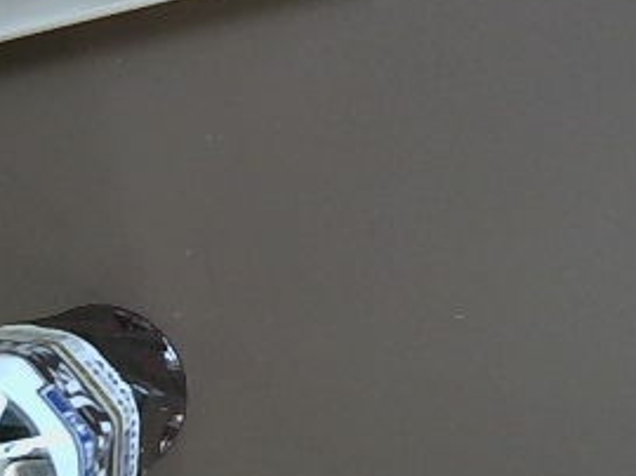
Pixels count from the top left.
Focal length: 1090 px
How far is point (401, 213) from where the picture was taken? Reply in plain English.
Depth: 16.0 inches.
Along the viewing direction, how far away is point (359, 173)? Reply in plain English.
Depth: 16.0 inches.
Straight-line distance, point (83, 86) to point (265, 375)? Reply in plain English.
Just about 5.1 inches.
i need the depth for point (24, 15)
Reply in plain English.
That's 15.9 inches.
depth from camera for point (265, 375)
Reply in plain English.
Looks like 16.0 inches.
